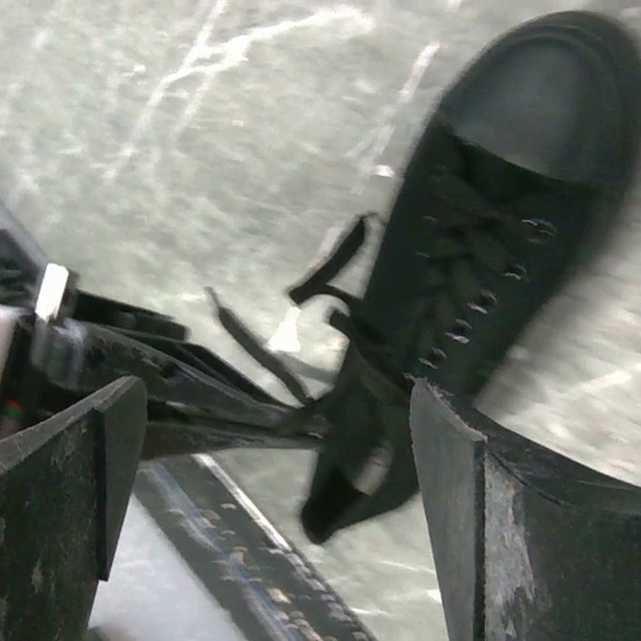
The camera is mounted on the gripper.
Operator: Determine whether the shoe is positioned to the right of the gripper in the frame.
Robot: Yes.
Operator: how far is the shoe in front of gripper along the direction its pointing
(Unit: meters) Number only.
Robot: 0.095
